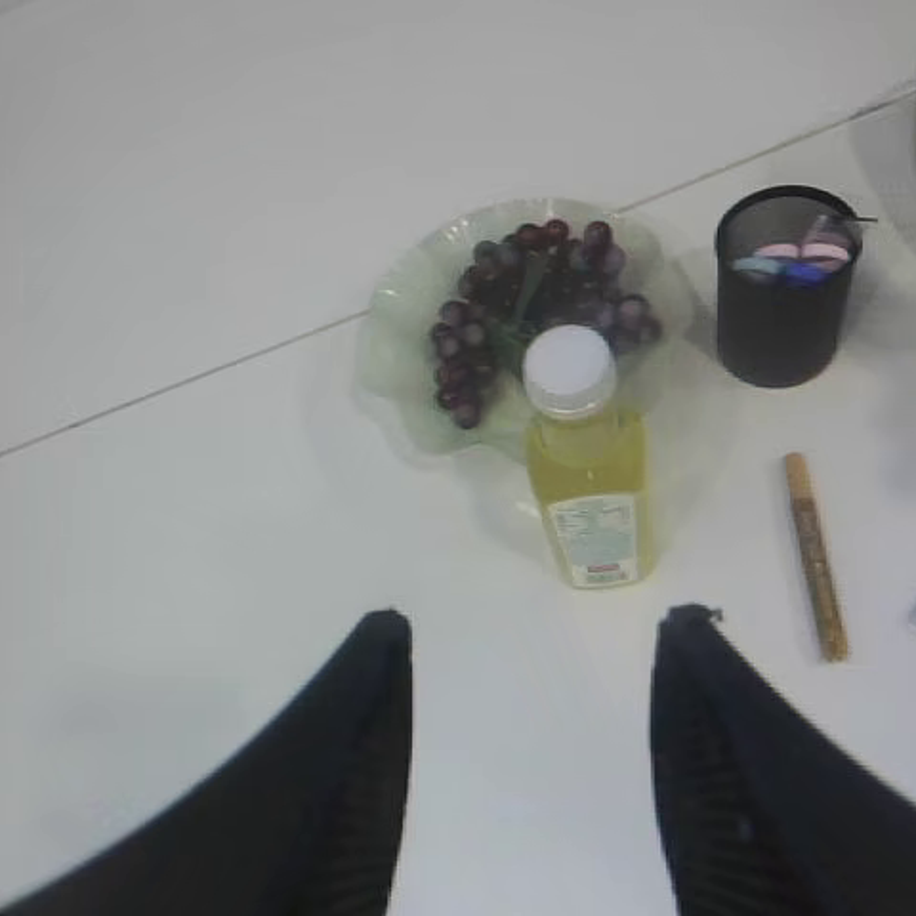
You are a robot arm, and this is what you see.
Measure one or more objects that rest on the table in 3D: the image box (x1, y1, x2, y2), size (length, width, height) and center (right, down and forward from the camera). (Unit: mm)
1. yellow bottle with white cap: [523, 326, 655, 588], [56, 48, 202], [71, 15, 488] mm
2. black mesh pen holder: [716, 185, 863, 387], [82, 77, 108], [203, -104, 578] mm

